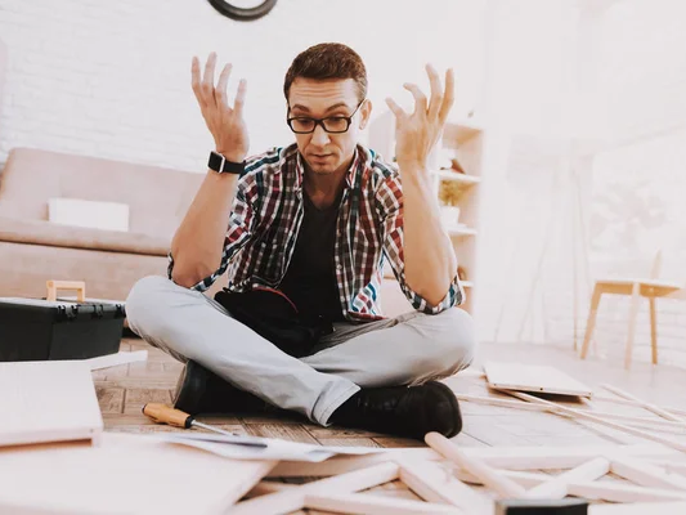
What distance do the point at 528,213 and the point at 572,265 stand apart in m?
0.51

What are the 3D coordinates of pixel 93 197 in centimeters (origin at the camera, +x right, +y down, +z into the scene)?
(-133, -32, 290)

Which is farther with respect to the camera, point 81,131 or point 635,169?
point 635,169

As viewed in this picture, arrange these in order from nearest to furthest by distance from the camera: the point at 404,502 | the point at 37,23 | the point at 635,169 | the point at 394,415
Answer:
the point at 404,502
the point at 394,415
the point at 37,23
the point at 635,169

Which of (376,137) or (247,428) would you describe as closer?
(247,428)

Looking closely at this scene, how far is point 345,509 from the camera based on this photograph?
665 millimetres

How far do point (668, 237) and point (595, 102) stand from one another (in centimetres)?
106

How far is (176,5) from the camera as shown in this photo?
3343 mm

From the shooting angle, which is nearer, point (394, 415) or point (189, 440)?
point (189, 440)

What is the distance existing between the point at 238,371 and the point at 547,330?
136 inches

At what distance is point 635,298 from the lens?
281cm

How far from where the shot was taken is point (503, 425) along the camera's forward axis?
1247mm

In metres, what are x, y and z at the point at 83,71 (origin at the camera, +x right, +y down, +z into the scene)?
(-1.52, -1.09, 3.17)

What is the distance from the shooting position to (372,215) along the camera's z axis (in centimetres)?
132

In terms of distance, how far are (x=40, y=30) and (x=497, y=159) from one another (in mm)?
3004

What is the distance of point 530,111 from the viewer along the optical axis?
4018 millimetres

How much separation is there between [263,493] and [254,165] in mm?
812

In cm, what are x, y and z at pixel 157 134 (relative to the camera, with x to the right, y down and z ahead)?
(-113, -75, 333)

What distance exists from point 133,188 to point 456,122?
1.93 meters

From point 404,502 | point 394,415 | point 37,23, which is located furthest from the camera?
point 37,23

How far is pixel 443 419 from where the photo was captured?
3.29 ft

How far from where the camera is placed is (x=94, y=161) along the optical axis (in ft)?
9.77

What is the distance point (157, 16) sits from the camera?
3.31 metres
